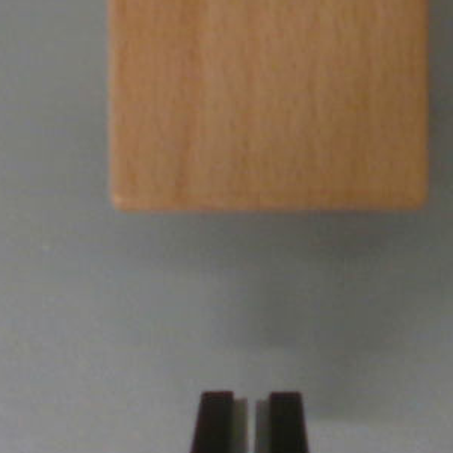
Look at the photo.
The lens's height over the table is 17.0 centimetres.
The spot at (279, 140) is 4.4 centimetres above the table.
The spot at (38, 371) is 0.0 centimetres above the table.
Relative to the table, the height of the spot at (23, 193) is 0.0 centimetres.
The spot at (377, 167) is 4.3 centimetres above the table.
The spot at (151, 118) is 4.4 centimetres above the table.
